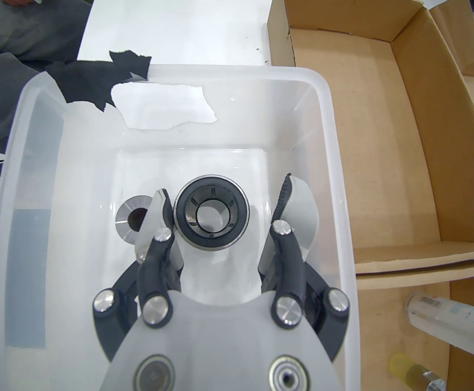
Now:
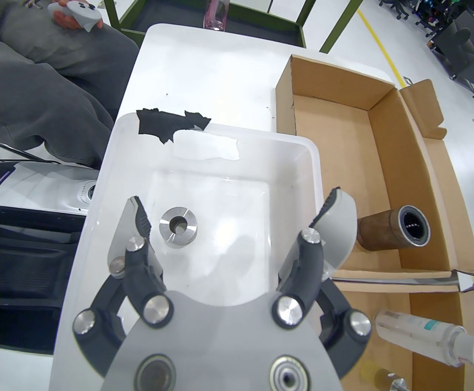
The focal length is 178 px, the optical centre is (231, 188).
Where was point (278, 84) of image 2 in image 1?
[270, 17]
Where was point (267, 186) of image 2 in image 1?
[263, 153]
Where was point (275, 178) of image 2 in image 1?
[273, 141]
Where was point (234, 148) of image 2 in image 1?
[204, 103]
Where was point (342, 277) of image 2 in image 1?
[372, 270]
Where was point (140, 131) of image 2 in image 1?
[67, 99]
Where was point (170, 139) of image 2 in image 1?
[109, 102]
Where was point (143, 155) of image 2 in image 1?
[93, 133]
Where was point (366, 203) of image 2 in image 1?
[397, 162]
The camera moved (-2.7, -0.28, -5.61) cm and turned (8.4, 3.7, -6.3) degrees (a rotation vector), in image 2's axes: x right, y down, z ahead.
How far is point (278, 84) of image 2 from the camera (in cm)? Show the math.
Match in image 1: (270, 17)
Lens distortion: too large to triangulate
Depth by eye ≈ 31.8 cm
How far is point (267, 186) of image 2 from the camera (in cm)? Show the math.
Match in image 1: (263, 153)
Lens distortion: small
With the camera's turn undone = (263, 153) rotated by (-8.4, -3.7, 6.3) degrees = (253, 183)
Parallax in x = 253 − 267 = -14 px
Pixels from centre = 253 − 231 = 22 px
Depth = (focal length × move right − pixels from centre × move ahead) ÷ parallax = (178 × (-2.7) − 22 × (-5.61)) ÷ (-14) = (-480.6 − (-123.42)) ÷ (-14) = -357.18 ÷ (-14) = 25.5 cm
